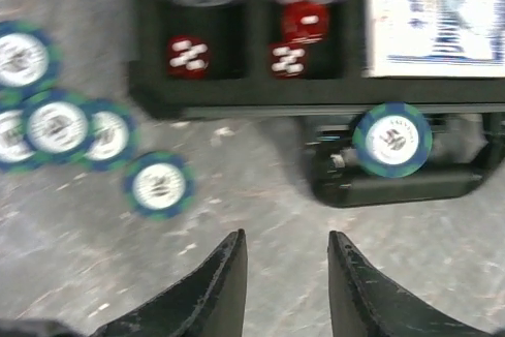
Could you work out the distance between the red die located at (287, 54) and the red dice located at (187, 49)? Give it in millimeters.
50 mm
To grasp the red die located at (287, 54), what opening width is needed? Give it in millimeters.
18 mm
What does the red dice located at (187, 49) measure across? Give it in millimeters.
20 mm
